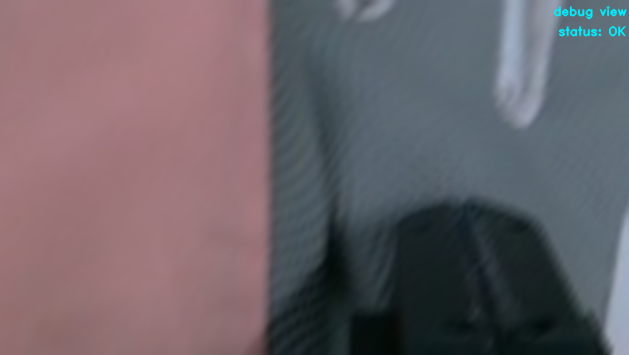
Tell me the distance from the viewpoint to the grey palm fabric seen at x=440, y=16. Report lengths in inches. 6 inches.
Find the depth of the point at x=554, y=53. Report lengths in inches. 6 inches.
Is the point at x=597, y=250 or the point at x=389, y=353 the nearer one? The point at x=389, y=353.
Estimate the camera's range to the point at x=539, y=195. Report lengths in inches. 5 inches.
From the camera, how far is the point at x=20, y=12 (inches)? 5 inches.
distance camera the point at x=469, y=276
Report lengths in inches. 4 inches.
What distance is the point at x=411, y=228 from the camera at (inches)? 4 inches.
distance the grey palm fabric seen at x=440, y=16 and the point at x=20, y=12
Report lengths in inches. 3 inches.
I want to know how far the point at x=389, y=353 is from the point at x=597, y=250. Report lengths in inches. 2 inches.
